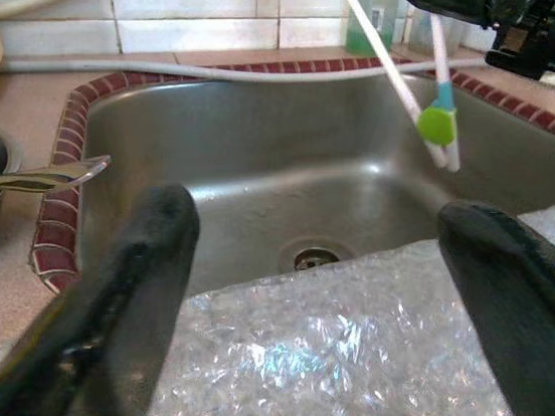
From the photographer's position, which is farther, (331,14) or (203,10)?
(331,14)

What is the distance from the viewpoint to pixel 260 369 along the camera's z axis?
10.8 centimetres

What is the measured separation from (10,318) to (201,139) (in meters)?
0.32

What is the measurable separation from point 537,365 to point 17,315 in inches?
6.84

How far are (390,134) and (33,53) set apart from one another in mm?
420

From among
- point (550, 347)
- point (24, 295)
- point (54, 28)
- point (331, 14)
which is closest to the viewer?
point (550, 347)

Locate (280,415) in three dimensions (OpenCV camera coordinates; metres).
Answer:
(0.001, 0.052, 0.101)

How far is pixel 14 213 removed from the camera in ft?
0.69

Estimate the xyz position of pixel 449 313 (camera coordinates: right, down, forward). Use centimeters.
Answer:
(5.5, 3.4, 12.6)

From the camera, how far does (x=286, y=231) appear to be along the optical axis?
46.0cm

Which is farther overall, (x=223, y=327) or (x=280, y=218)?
(x=280, y=218)

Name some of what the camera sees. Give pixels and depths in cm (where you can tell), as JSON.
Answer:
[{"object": "green clip", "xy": [434, 124]}, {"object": "chopsticks", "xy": [403, 88], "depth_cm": 29.4}]

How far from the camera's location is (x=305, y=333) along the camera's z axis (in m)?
0.12

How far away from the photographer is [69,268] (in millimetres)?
187

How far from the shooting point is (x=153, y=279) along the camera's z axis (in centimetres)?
7.3

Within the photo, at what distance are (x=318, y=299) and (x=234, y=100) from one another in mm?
354

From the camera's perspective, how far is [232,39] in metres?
0.49

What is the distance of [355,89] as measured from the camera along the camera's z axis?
477 mm
